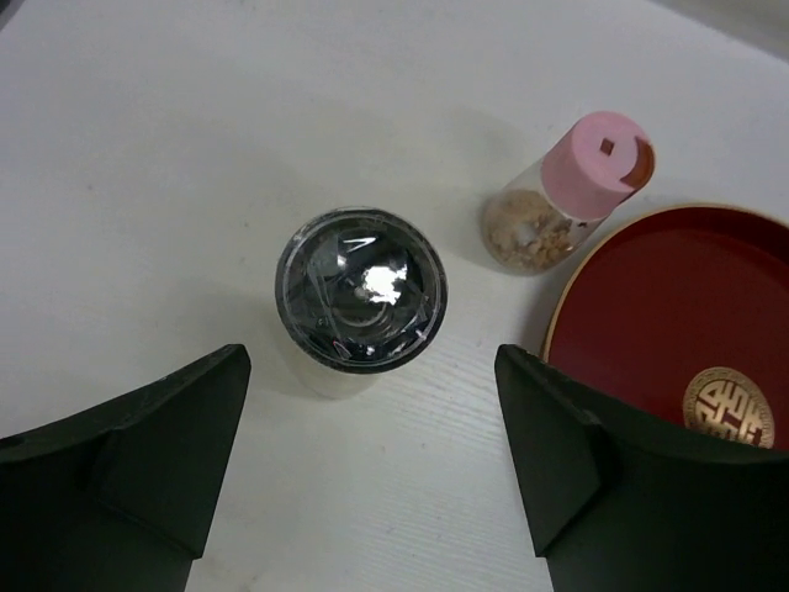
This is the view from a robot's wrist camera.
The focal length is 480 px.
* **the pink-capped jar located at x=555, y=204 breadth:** 48 mm
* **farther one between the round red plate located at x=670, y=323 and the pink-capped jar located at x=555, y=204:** the round red plate
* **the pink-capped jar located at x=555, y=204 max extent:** 113 mm
